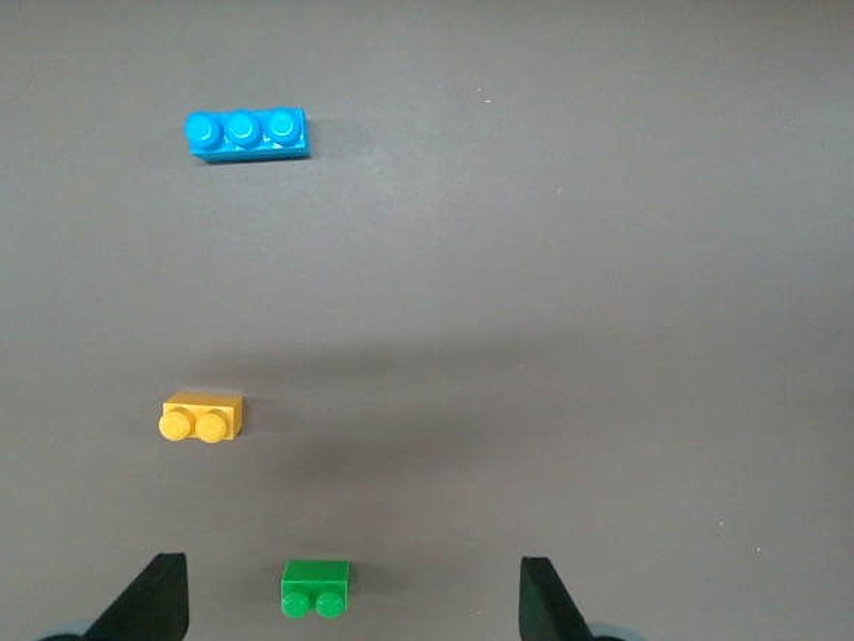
Would moving the blue brick located at (247, 134) left or right bring it to the horizontal centre of the image?
right
How do I get the green brick located at (316, 589) to the location of the blue brick located at (247, 134)? Answer in camera directions: left/right, up/down, forward/back. Give it in centimetres.
4.4 to the left, 39.7 up and 8.9 back
Measured from the green brick located at (316, 589), is the yellow block located at (203, 420) up or down in the camera frame?
up
Would moving the yellow block located at (203, 420) left or right bring it to the horizontal centre of the image?
right
